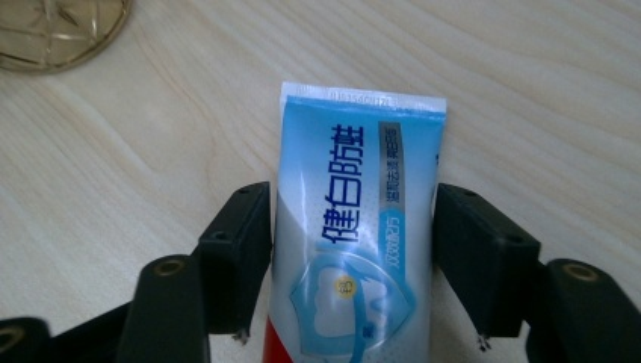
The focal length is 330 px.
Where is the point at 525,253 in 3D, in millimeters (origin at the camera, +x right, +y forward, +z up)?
(40, 63, -14)

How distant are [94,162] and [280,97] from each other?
7.5 cm

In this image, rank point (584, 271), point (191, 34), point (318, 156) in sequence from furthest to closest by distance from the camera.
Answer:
1. point (191, 34)
2. point (318, 156)
3. point (584, 271)

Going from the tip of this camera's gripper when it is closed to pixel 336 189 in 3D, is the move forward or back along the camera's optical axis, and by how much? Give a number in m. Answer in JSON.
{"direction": "back", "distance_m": 0.027}

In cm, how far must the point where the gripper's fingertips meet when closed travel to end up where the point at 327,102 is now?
3.5

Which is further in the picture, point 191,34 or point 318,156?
point 191,34

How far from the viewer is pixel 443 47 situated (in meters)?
0.132

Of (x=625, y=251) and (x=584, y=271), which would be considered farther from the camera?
(x=625, y=251)

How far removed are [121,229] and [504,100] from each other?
0.149 metres

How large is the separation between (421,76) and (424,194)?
61 mm

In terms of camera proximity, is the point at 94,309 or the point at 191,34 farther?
the point at 191,34

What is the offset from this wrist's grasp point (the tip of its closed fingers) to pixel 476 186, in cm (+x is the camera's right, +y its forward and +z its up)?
(4.6, 0.3, 0.5)

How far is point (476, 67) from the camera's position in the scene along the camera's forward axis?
5.05 inches

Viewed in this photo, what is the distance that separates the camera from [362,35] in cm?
13.5

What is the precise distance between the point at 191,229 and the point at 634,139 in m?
0.161

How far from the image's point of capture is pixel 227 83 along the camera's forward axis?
13.2 centimetres

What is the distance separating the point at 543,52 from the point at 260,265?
0.134 meters

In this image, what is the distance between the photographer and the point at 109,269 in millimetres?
113

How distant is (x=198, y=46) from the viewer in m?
0.138

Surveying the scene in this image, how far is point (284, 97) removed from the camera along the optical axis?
0.394 feet

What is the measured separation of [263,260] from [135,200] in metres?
0.064

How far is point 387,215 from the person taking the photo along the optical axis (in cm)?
8.5

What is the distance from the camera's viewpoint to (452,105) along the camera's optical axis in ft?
0.408

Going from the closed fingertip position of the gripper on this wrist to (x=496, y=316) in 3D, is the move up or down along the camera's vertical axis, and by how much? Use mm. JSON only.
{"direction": "down", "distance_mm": 22}

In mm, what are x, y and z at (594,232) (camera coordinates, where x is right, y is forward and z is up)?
(92, 109, -17)

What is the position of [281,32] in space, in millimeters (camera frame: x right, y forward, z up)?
(-16, 137, 62)

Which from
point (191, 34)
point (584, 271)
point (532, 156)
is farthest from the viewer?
point (191, 34)
